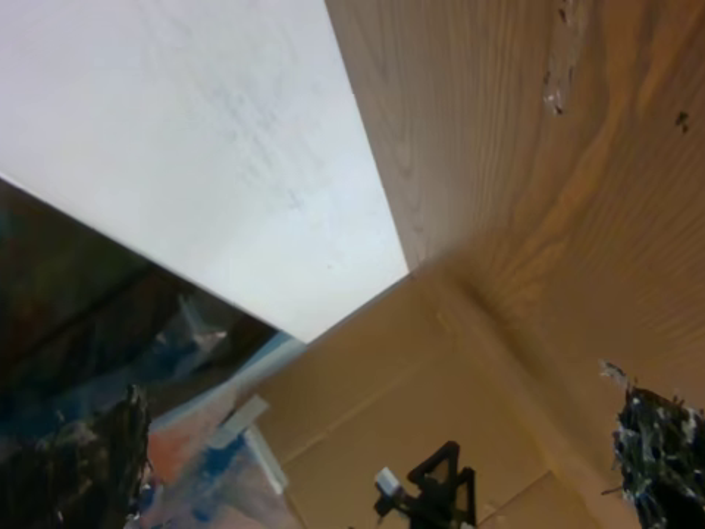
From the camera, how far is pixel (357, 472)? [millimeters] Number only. 1199
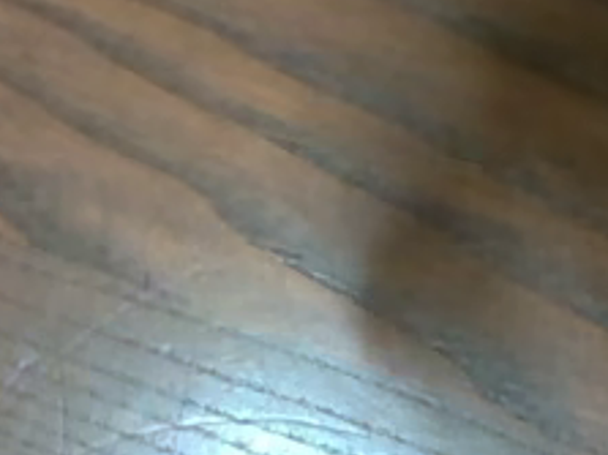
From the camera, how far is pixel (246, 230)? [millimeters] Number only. 156
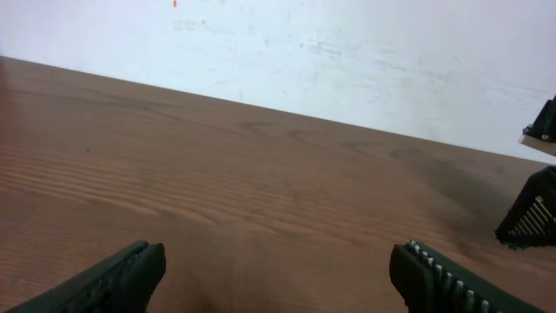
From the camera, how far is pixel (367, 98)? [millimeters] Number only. 592
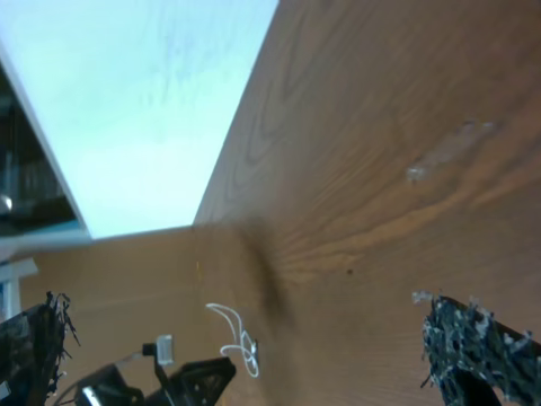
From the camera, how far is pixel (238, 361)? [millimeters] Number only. 932
